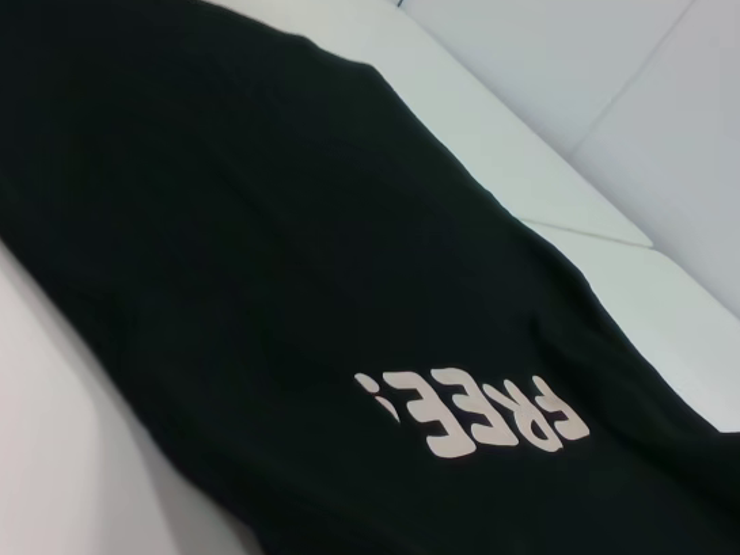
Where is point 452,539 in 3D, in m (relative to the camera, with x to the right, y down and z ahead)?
(0.033, 0.105, 0.331)

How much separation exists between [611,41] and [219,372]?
91.6 cm

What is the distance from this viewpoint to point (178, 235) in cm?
39.8

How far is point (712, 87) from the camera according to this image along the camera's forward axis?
3.303 ft

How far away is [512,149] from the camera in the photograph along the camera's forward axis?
3.218 ft

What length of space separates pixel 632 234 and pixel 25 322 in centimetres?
82.5

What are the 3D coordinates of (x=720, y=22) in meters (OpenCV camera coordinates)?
(0.417, -0.304, 1.005)

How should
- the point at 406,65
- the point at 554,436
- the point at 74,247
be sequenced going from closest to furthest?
the point at 74,247
the point at 554,436
the point at 406,65

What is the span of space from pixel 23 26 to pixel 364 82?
14.15 inches

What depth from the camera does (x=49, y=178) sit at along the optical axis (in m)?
0.38

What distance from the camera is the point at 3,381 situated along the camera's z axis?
10.65 inches

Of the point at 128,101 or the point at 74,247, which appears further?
the point at 128,101

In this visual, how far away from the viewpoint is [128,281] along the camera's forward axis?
13.59 inches

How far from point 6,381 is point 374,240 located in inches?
11.00

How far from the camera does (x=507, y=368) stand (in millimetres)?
481

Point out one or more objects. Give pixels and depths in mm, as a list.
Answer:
- shirt (277, 300): 400 mm

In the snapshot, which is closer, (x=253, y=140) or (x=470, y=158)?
(x=253, y=140)

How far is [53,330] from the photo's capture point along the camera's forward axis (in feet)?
0.99
